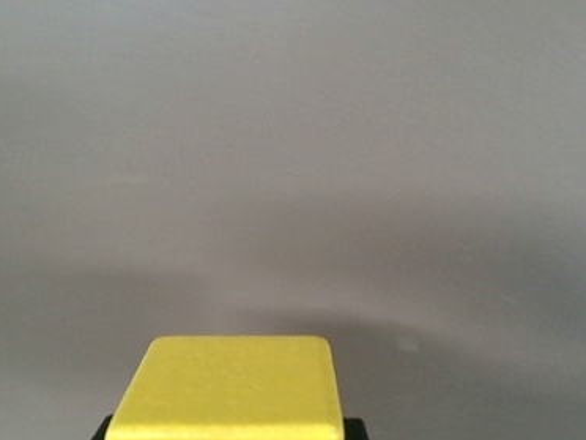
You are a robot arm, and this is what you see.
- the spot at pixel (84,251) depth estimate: 0.252 metres
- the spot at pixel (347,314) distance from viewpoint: 0.251 metres
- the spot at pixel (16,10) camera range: 0.233 metres
